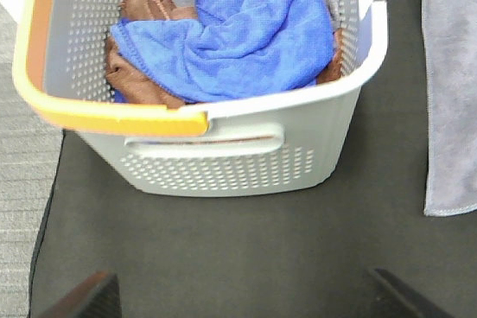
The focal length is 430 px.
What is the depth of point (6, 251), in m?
1.196
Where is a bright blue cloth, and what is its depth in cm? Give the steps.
Position in the image: (232, 44)
Endpoints: (119, 50), (333, 50)
Apparent size = 333 - 119 = 214 px
Actual size: about 21.3 cm
Depth = focal length * actual size / apparent size = 430 * 21.3 / 214 = 42.8 cm
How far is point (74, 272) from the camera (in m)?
0.440
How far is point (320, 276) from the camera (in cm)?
41.3
